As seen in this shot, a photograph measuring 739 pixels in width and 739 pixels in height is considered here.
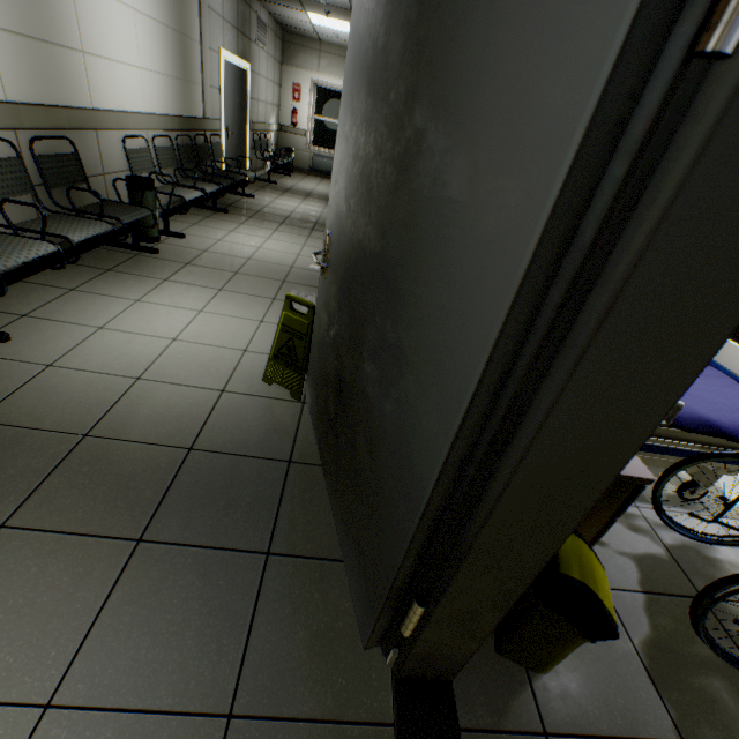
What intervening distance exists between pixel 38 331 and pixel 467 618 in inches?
117

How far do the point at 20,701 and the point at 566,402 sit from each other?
5.34 feet

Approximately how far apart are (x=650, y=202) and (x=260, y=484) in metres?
1.76

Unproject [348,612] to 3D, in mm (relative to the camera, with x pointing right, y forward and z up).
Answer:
(-80, 1384, -910)

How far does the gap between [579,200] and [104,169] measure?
4.90 m

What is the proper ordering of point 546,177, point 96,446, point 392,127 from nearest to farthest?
point 546,177 → point 392,127 → point 96,446

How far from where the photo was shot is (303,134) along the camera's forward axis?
442 inches

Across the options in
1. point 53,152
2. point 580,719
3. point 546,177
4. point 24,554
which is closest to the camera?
point 546,177

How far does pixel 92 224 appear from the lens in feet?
9.75

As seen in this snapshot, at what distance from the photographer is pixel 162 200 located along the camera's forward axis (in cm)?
511

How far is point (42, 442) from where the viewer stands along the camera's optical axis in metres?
1.74

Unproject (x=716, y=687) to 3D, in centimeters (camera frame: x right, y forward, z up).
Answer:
(133, 141, -121)

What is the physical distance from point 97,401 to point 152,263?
7.18 ft

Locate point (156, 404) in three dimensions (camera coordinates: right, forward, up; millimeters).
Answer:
(-1205, 2090, -199)

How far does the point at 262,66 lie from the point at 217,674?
11.1 meters

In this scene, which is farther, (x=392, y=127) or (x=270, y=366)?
(x=270, y=366)

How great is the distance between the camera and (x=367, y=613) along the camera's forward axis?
1.23m

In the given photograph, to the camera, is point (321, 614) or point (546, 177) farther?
point (321, 614)

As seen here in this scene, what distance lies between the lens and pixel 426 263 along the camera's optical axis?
847 mm

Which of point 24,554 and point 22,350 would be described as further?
point 22,350

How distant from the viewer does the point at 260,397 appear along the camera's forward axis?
2311 millimetres

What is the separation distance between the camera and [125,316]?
2.79 meters

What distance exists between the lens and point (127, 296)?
3061mm
